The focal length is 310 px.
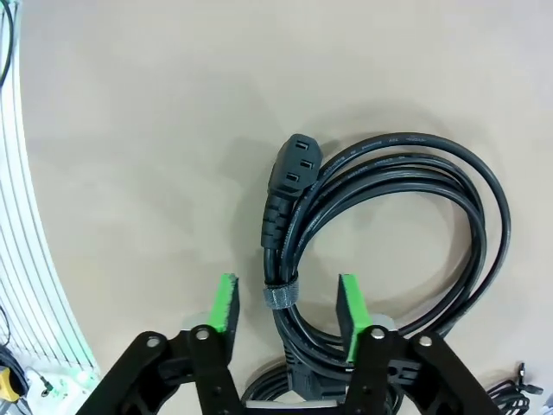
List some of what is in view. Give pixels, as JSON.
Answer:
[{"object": "coiled black cable", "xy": [415, 173]}]

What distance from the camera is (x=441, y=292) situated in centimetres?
19.7

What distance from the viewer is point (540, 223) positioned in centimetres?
17.7

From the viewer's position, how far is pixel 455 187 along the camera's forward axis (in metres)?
0.158

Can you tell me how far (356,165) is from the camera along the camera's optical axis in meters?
0.159

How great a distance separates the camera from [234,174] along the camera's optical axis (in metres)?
0.167

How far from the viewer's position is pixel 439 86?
0.146m

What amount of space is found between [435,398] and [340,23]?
0.169 meters

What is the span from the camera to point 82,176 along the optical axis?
6.56 inches

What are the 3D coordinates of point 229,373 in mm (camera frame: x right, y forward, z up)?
(-14, 86, -47)

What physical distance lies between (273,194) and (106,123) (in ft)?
0.348

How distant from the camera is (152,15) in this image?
133mm

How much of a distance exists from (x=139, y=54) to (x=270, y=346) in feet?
0.679

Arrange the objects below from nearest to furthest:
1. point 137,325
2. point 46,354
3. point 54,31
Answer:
point 54,31 → point 137,325 → point 46,354

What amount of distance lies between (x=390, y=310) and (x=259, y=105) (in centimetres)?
15.9

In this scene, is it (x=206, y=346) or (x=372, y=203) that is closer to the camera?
(x=206, y=346)

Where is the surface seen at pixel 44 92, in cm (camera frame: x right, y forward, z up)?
(-14.7, 14.5, 7.9)

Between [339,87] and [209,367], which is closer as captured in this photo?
[209,367]
